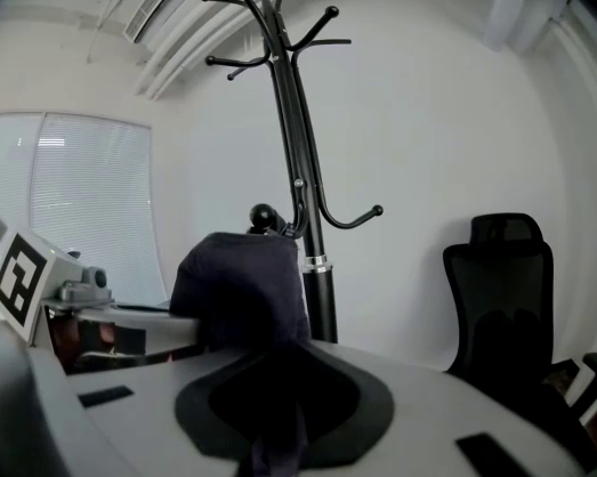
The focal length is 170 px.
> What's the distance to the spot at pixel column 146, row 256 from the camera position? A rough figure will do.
48 inches
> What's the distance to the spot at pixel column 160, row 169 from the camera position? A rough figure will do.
53 inches
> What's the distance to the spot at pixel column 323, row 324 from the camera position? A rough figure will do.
10 inches
